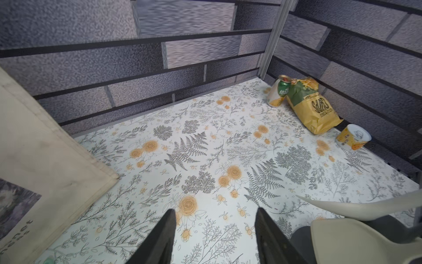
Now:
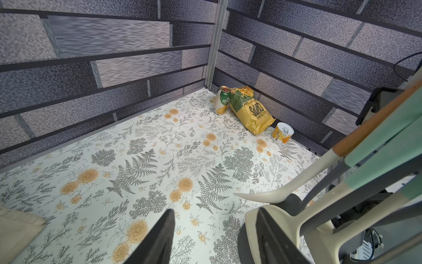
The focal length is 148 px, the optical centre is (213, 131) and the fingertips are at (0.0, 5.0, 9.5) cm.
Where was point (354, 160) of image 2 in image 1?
out of view
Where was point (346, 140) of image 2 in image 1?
out of view
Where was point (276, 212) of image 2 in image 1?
[362, 230]
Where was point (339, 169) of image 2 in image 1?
out of view
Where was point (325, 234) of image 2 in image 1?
out of view
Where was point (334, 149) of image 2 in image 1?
out of view
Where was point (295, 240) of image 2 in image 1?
out of view
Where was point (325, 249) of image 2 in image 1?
out of view
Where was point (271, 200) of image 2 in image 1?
[356, 214]
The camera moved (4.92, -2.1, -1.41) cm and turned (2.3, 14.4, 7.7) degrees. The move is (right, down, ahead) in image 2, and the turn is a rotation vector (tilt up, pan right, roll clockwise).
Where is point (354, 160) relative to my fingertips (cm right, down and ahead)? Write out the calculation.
Match in image 1: out of view, so can't triangulate
Depth by eye ≈ 16.2 cm
Right of the camera ≈ 15.5 cm
Down from the camera ≈ 3.0 cm
From the fingertips = (right, down, depth) - fingertips = (15.5, 3.0, 16.2) - (0.0, 5.0, 9.5) = (15.5, -2.0, 6.7) cm
Between the fingers? no
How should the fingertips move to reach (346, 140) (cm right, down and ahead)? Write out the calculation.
Match in image 1: out of view, so can't triangulate
Depth by eye ≈ 17.1 cm
Right of the camera = (x - centre x) · depth / focal length = (346 - 213) · 17.1 / 148 = 15.4 cm
Down from the camera = (y - centre y) · depth / focal length = (140 - 131) · 17.1 / 148 = 1.0 cm
From the fingertips = (right, down, depth) - fingertips = (15.4, 1.0, 17.1) - (0.0, 5.0, 9.5) = (15.4, -4.0, 7.6) cm
Between the fingers? no
